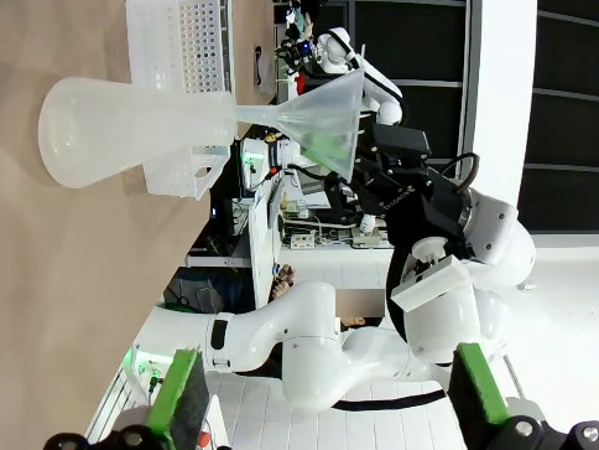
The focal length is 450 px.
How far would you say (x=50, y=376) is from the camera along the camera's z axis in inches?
13.60

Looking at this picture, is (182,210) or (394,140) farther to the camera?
(182,210)

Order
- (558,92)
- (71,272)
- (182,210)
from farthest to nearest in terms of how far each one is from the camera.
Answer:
1. (558,92)
2. (182,210)
3. (71,272)

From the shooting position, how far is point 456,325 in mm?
499

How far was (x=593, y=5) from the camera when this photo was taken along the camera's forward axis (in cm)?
355.4

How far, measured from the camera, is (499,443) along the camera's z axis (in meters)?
0.085

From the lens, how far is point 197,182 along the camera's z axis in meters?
0.622

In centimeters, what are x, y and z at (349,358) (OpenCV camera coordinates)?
(8.8, 23.9, 77.6)

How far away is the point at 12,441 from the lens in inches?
10.90

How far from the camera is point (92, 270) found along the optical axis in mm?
441

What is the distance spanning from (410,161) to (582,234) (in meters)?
5.552

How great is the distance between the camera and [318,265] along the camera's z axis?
4869 millimetres

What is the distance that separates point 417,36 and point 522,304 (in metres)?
2.828

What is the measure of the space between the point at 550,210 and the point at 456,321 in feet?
16.491

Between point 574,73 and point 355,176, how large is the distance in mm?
4748

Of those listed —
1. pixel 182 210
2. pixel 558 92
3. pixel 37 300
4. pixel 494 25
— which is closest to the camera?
pixel 37 300

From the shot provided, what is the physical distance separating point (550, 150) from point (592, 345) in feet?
7.056

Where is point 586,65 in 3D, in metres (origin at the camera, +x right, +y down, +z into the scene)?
(3.003, -1.720, 3.860)

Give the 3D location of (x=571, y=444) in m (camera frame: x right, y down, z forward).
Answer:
(0.063, 0.051, 0.082)

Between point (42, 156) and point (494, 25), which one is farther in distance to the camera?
point (494, 25)

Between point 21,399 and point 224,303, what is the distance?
86.43 inches

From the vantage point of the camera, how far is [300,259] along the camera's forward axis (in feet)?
16.382

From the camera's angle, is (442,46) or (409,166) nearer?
(409,166)
